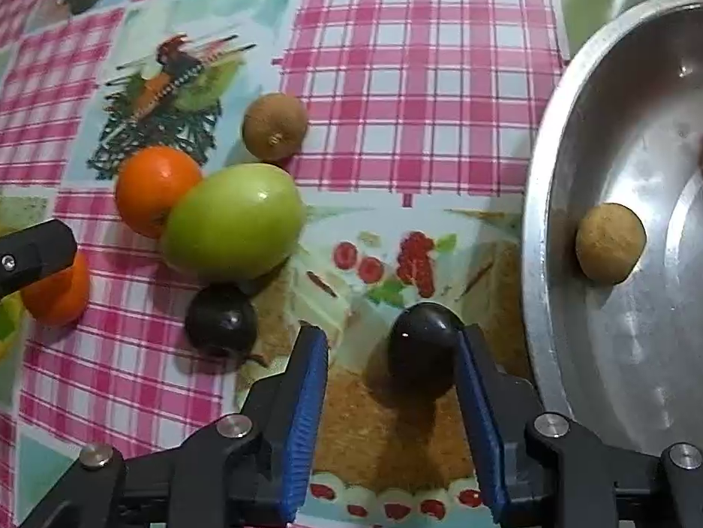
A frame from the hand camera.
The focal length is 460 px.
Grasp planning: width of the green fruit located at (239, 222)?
In reality, the green fruit located at (239, 222) is 3.7 cm wide.
